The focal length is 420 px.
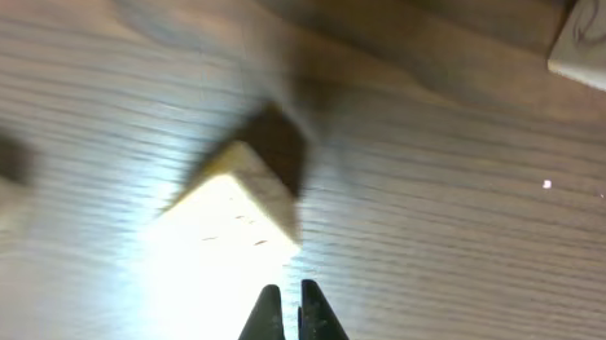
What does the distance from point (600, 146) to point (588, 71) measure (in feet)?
0.12

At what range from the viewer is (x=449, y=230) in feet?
0.48

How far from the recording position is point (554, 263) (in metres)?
0.15

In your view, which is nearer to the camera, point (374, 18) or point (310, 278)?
point (374, 18)

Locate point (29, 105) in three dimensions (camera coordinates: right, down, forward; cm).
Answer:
(-8.7, -2.1, 12.8)

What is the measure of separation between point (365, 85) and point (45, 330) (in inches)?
5.91

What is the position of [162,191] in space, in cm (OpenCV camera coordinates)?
(-4.7, 0.7, 13.9)

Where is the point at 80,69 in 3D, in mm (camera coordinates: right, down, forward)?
(-69, -31, 125)

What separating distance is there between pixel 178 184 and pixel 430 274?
93mm

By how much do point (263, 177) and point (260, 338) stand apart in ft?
0.20

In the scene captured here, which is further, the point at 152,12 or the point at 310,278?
the point at 310,278

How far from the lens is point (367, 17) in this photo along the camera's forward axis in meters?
0.12

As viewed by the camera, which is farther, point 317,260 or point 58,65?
point 317,260

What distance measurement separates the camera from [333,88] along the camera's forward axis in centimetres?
12.9

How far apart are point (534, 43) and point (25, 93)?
0.16 meters

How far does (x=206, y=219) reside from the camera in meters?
0.10

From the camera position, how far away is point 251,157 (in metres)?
0.13

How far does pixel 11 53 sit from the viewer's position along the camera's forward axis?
0.12m

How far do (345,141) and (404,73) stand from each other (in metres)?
0.03

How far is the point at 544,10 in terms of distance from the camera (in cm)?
12.3

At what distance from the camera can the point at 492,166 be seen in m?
0.14
